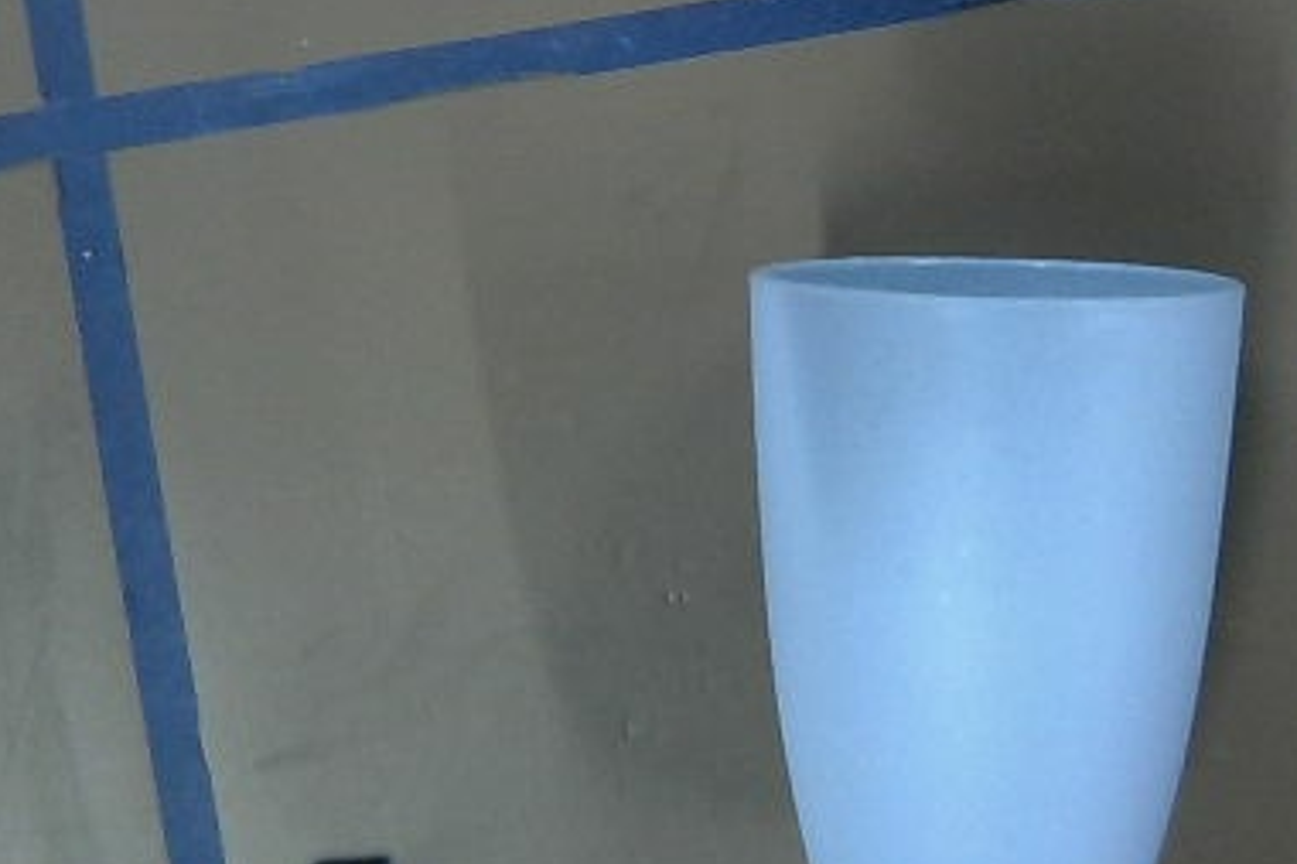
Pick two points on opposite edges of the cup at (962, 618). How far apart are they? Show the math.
Actual size ≈ 6.6 cm
Opposite edges: (769, 618), (1206, 618)
Size in the image = 1206 − 769 = 437 px
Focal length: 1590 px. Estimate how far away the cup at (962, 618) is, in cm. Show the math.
Depth = focal length × actual size ÷ size in the image = 1590 × 6.6 ÷ 437 = 24.0 cm
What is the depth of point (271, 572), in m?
0.287
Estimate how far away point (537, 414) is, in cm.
28.9
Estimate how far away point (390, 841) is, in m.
0.289
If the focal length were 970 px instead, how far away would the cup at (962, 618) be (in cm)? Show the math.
Depth = focal length × actual size ÷ size in the image = 970 × 6.6 ÷ 437 = 14.6 cm
